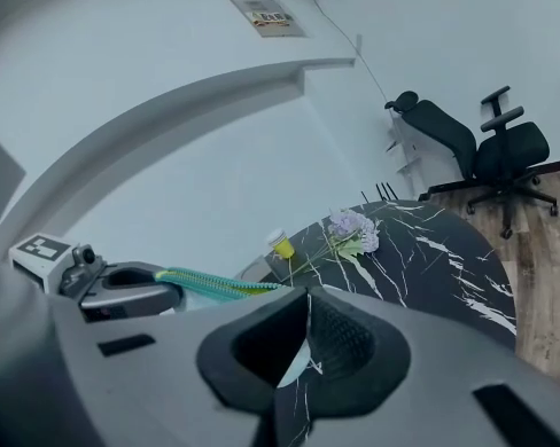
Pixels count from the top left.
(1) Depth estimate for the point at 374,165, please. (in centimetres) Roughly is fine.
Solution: 104
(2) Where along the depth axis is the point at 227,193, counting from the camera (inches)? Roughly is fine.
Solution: 29
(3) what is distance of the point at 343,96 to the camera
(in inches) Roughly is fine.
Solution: 37
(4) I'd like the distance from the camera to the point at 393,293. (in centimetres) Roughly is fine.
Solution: 25
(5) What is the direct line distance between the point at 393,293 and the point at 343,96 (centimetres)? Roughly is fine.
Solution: 122
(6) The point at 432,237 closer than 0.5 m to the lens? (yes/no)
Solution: Yes.
